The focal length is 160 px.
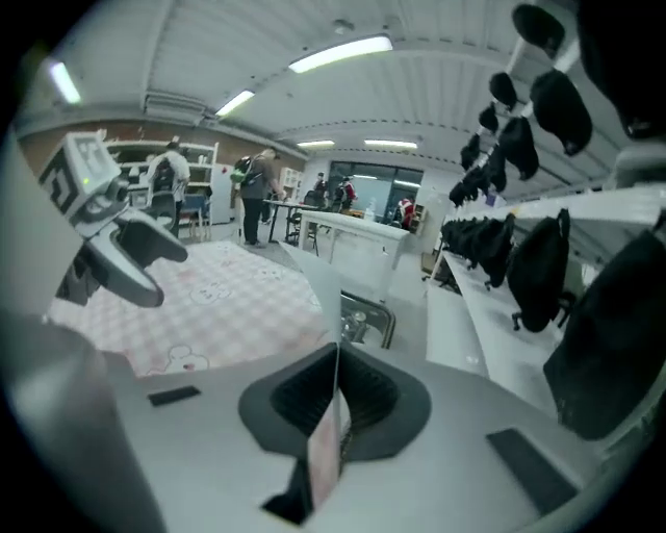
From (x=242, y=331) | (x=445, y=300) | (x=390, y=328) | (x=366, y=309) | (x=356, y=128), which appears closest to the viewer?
(x=242, y=331)

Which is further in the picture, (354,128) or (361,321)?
(354,128)

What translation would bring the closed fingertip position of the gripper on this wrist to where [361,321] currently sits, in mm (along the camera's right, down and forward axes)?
(52, 65, 195)

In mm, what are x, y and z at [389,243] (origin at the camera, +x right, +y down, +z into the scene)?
(311, -122, 932)

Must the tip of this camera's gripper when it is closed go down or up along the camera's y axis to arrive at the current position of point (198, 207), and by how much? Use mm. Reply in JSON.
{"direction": "up", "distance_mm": 913}

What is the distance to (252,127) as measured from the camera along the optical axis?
3292 millimetres

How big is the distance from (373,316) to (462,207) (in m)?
1.558

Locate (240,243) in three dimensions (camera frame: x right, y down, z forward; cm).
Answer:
(-170.4, -34.2, 243.2)

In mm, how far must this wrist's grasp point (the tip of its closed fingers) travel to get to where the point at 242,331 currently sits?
187

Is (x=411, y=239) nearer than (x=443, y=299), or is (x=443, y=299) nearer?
(x=443, y=299)

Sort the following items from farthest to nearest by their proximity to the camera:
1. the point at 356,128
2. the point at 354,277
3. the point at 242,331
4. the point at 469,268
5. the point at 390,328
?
the point at 356,128
the point at 354,277
the point at 469,268
the point at 390,328
the point at 242,331

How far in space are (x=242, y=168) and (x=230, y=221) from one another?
259.2 cm

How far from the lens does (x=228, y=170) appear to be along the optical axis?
3046 millimetres

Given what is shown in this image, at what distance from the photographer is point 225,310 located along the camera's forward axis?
24.0 centimetres

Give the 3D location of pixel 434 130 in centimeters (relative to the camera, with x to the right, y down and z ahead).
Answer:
(189.9, -264.1, 225.9)

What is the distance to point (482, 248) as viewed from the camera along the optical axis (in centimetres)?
41.6

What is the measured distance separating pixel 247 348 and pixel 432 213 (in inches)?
189.66

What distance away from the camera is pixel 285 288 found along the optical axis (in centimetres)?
34.8

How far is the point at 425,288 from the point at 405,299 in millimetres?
591

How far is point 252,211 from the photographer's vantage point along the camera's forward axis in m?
2.189

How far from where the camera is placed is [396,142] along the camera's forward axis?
2822 millimetres

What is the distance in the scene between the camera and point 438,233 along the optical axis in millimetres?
3902

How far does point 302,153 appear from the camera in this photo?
188.14 inches

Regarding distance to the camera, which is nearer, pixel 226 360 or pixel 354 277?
pixel 226 360

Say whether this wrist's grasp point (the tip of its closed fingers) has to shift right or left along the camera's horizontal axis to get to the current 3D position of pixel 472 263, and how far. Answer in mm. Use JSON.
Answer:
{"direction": "right", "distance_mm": 648}

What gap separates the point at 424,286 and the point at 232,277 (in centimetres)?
234.4

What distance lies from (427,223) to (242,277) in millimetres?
4700
